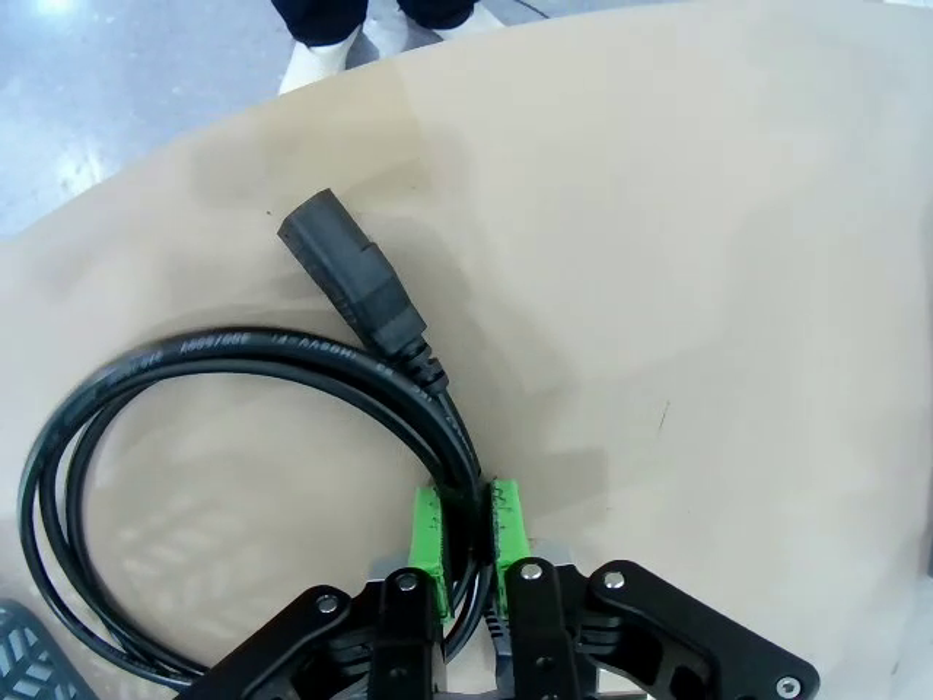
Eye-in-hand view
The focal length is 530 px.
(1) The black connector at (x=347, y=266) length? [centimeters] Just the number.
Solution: 6.0
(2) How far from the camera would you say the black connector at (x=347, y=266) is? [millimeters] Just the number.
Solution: 125
